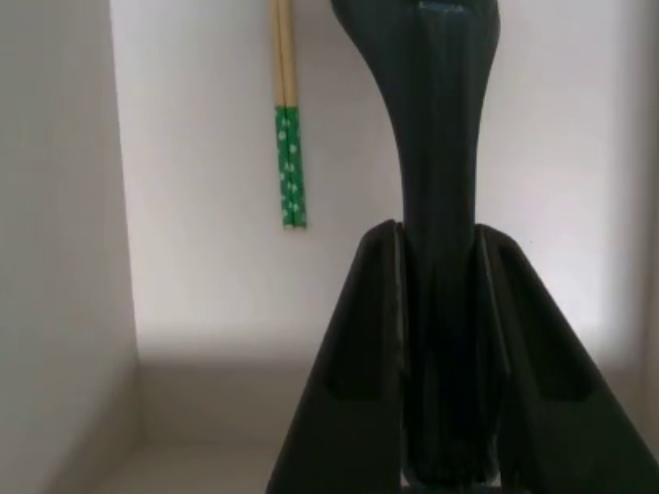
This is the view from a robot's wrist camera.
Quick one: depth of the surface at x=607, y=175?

Approximately 0.294 metres.

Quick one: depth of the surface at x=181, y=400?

Approximately 0.358 metres.

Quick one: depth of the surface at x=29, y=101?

Approximately 0.266 metres.

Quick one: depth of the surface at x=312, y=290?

Approximately 0.340 metres.

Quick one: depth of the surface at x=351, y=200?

Approximately 0.327 metres.

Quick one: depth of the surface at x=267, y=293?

Approximately 0.342 metres.

